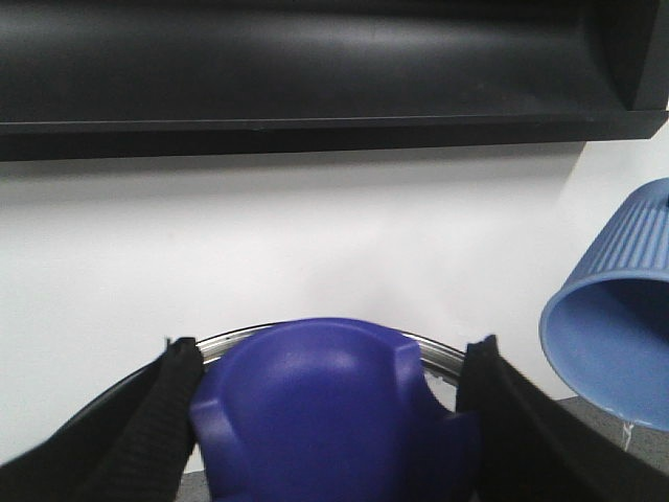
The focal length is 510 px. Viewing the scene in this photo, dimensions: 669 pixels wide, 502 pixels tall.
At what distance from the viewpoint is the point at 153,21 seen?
315 millimetres

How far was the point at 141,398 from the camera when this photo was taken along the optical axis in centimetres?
8.3

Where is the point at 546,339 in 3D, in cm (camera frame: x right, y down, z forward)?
(9.0, 4.7, 22.2)

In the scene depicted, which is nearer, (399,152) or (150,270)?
(150,270)

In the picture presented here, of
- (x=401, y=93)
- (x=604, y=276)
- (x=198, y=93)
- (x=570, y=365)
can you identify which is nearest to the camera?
(x=604, y=276)

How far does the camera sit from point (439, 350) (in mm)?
151

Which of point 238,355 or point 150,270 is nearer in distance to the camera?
point 238,355

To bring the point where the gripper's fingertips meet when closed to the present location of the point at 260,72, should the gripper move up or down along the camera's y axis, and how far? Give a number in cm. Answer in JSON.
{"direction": "up", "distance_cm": 13.3}

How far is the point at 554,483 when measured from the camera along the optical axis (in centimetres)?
7.2

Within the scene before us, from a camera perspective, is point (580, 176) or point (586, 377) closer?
point (586, 377)

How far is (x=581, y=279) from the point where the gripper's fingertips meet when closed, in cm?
12.4

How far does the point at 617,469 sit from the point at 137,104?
29.7 centimetres

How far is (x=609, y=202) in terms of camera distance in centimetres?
50.1

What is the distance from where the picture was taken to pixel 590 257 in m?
0.21

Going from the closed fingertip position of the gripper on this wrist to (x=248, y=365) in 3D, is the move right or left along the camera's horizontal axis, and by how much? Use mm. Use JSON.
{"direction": "left", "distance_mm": 18}

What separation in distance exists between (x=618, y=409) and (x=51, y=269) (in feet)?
1.18

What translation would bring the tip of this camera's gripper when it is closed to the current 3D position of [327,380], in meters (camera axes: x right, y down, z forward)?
(-0.001, 0.000, -0.002)

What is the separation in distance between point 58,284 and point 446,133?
0.30m

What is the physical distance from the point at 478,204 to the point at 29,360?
0.38 metres

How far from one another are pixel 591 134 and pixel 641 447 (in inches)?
12.60

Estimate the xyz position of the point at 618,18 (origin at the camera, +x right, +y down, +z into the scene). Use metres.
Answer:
(0.210, -0.157, 0.386)

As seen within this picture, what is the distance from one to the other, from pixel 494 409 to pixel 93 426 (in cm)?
6.6

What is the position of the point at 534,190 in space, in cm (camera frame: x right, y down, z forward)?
(18.2, -3.6, 47.3)

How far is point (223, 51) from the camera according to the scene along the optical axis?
1.061ft

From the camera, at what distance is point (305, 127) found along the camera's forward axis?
322 mm

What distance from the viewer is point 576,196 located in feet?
1.60

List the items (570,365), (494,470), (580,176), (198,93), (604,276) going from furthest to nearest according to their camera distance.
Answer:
(580,176), (198,93), (570,365), (604,276), (494,470)
